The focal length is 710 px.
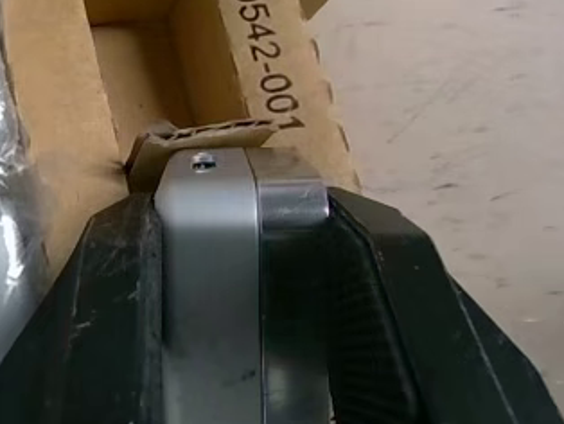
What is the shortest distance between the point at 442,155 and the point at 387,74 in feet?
0.09

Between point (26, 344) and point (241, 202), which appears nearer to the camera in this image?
point (26, 344)

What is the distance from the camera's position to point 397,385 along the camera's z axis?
66mm

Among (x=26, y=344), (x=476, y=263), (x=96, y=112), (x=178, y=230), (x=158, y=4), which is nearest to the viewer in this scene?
(x=26, y=344)

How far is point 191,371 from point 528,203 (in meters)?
0.14

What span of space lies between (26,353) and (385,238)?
0.04m

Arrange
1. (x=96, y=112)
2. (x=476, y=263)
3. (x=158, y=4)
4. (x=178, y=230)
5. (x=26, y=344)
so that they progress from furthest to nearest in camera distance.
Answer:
(x=476, y=263) > (x=158, y=4) > (x=96, y=112) > (x=178, y=230) > (x=26, y=344)

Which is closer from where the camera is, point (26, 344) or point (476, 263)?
point (26, 344)

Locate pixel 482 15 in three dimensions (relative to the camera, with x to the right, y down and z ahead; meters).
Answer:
(0.058, -0.058, 0.216)

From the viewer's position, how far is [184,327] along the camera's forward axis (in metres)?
0.09

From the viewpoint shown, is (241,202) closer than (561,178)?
Yes

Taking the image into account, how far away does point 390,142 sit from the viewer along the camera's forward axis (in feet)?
0.63

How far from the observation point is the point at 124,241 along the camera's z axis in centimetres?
8.0

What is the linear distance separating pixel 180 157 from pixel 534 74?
0.14m

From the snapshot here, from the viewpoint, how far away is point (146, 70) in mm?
162

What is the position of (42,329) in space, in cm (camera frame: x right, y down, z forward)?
(-2.4, 1.2, 6.7)

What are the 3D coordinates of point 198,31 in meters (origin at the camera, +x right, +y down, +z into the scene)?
(-0.018, -0.039, 0.151)

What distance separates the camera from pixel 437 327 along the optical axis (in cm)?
7.0

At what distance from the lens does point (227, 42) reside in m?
0.14

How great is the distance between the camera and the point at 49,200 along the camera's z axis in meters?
0.11

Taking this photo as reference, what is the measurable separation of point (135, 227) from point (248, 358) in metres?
0.02

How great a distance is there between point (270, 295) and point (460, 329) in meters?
0.03

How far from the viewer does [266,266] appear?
0.09 meters
